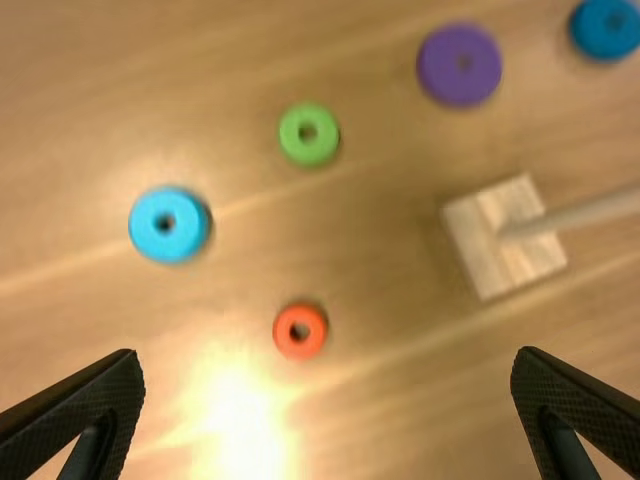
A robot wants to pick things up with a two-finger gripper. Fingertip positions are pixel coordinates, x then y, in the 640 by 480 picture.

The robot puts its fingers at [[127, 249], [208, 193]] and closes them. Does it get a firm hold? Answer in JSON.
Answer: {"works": true}

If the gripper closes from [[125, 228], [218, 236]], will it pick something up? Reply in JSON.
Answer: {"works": true}

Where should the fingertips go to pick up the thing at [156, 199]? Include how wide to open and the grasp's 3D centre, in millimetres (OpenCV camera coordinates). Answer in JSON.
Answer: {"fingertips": [[150, 270], [195, 185]], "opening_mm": 80, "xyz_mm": [-126, -9, 327]}

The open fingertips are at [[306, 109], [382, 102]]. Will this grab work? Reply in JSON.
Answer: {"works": false, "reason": "finger_hits_object"}

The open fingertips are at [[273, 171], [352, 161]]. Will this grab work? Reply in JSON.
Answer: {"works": false, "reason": "slips"}

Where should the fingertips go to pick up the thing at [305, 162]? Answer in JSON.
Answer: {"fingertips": [[268, 137], [349, 141]]}

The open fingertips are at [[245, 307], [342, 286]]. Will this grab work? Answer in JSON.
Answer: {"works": false, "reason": "slips"}

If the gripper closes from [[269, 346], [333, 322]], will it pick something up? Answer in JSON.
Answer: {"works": true}

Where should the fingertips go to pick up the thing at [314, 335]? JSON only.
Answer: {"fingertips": [[261, 327], [339, 333]]}

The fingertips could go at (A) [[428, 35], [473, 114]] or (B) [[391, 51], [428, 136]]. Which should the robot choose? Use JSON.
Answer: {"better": "A", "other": "misses"}

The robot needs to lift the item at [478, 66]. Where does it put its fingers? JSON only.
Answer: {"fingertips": [[415, 44], [496, 99]]}

